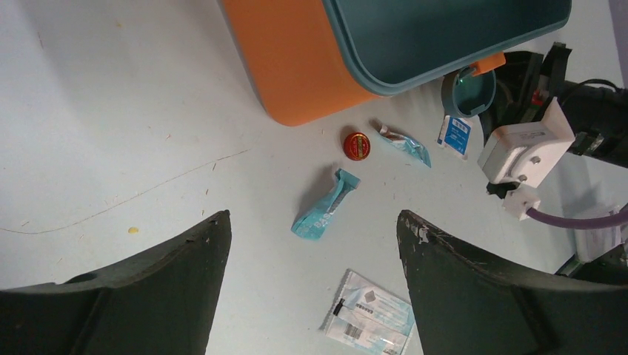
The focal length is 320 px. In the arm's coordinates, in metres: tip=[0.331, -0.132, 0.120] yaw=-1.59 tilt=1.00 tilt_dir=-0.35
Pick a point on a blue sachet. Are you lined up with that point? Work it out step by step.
Blue sachet: pixel (308, 227)
Spot straight below the gripper: (248, 209)
Error right in the picture ≈ 0.050 m
Error up in the picture ≈ -0.017 m
Picture right, in the arm's axes = (cos(yaw), sin(yaw)) = (cos(-1.59), sin(-1.59)) = (-0.019, -1.000)
Picture up, in the arm's axes = (-sin(yaw), cos(yaw)) = (1.000, -0.019)
Move = error right × picture right + error up × picture up = 0.050 × (-0.019, -1.000) + (-0.017) × (1.000, -0.019) = (-0.018, -0.050) m
Target = tip + move = (0.331, -0.132) + (-0.018, -0.050) = (0.313, -0.182) m
Length of the move = √((-0.018)² + (-0.050)²) = 0.053 m
Lined up (within 0.02 m)? 0.053 ≥ 0.02, so no
